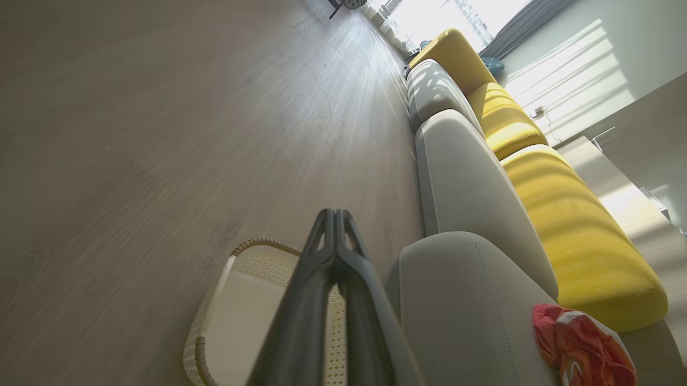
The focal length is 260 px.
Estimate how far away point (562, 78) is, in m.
2.366
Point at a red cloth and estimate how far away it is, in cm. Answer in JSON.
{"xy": [580, 349], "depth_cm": 45.9}
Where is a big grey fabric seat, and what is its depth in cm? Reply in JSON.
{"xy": [468, 196], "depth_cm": 108.2}
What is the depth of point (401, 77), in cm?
271.7
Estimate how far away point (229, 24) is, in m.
1.035
